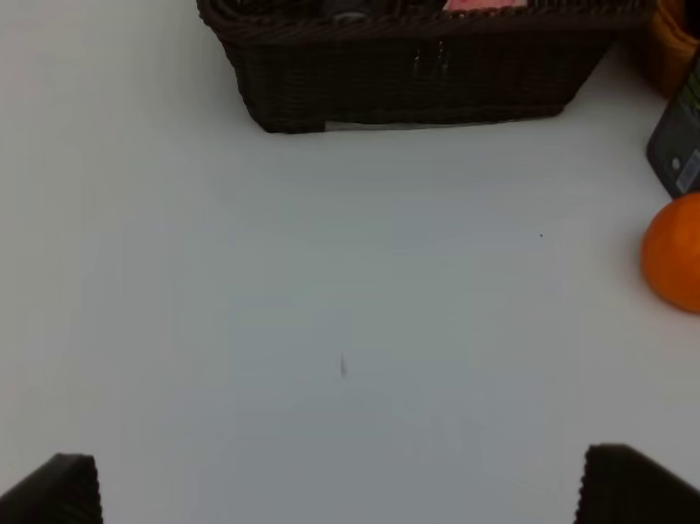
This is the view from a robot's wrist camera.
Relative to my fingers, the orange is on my right.
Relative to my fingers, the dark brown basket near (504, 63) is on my right.
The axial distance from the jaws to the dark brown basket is 0.42m.
